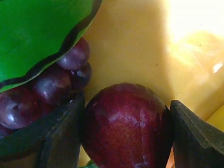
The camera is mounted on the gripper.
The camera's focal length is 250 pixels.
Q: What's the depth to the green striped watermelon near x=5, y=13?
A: Around 77 mm.
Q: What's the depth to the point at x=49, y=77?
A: Around 114 mm.
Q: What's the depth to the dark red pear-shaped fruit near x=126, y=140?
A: Around 116 mm.
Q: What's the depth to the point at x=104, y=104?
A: Around 124 mm.
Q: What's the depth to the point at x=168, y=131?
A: Around 124 mm.
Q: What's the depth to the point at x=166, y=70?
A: Around 142 mm.
